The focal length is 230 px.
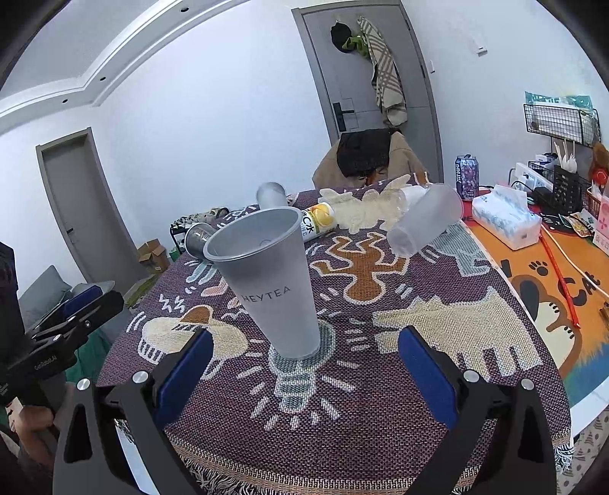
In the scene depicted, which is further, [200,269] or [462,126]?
[462,126]

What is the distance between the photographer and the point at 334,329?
0.888 feet

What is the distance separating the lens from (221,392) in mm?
225

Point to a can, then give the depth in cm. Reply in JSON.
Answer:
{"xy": [466, 177], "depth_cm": 44.3}

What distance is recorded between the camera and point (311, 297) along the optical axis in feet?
0.71

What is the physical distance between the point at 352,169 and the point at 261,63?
1281 mm

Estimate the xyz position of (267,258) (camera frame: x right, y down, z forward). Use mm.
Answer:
(-26, -2, 162)

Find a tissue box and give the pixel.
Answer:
(506, 219)

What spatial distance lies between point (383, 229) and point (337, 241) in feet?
0.31

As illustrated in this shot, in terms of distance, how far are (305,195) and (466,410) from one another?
2.164 feet

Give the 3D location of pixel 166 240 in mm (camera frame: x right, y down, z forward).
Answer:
(-1605, -238, 2371)

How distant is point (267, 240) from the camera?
0.745 feet

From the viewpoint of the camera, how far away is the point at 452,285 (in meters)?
0.27

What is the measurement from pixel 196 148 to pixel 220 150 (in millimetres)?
257

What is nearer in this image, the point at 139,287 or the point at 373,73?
the point at 373,73

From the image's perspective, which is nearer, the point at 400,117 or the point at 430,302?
the point at 430,302

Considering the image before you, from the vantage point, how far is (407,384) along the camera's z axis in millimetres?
185

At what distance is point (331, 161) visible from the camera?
1.12 metres

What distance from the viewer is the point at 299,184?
188.1cm
